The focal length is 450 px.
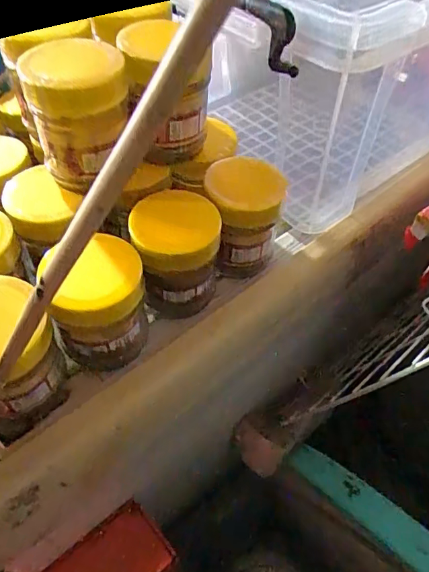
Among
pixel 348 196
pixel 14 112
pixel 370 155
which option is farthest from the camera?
pixel 370 155

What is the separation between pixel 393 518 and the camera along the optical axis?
0.472m

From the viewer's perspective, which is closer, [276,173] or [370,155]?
[276,173]

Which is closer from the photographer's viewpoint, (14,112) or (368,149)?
(14,112)

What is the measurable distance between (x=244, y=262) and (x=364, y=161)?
0.684ft

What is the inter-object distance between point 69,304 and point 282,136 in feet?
1.213

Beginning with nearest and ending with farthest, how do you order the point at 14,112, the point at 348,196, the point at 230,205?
the point at 230,205
the point at 14,112
the point at 348,196

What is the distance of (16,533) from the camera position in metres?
0.310

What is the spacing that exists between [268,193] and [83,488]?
26.8 centimetres

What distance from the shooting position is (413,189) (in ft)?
1.648

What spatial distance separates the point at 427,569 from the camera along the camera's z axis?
1.420ft

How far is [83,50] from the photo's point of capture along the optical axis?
12.05 inches

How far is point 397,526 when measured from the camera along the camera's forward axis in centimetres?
46.5

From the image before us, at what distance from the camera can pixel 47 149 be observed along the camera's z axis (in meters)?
0.328

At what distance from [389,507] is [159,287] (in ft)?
1.152

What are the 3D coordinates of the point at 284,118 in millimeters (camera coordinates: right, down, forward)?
(80, -191, 516)

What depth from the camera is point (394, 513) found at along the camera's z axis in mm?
476

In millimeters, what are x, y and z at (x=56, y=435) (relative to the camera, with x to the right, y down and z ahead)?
(-111, 105, 319)

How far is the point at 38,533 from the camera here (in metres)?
0.330

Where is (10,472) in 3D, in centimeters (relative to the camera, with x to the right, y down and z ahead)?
(-13.5, 12.4, 30.1)

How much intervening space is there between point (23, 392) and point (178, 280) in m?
0.132

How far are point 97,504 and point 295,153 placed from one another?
1.381 ft

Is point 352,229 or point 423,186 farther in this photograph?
point 423,186
